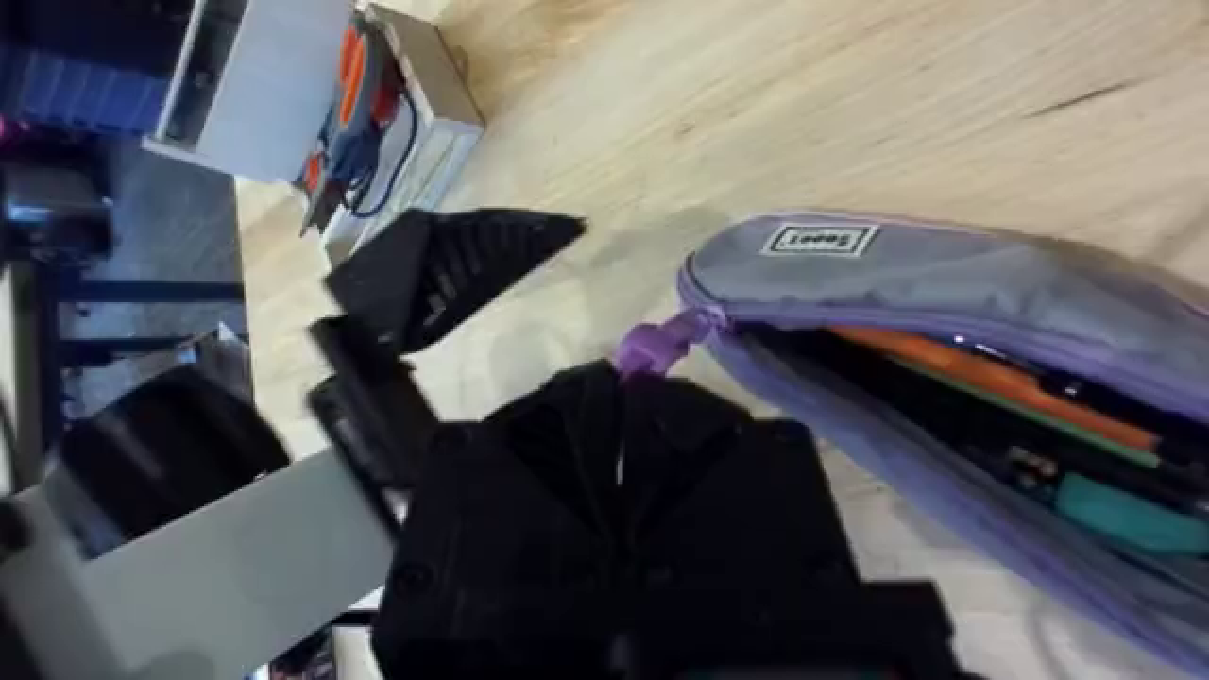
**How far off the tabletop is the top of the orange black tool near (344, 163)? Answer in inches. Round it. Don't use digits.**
Three inches

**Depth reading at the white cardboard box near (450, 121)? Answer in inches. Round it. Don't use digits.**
Eighteen inches

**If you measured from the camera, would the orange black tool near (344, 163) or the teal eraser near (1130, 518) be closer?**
The teal eraser

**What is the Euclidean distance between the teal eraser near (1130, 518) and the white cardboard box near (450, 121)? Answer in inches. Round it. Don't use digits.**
Sixteen inches

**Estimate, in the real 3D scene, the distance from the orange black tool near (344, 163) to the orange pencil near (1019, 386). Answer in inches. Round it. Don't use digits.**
Eighteen inches

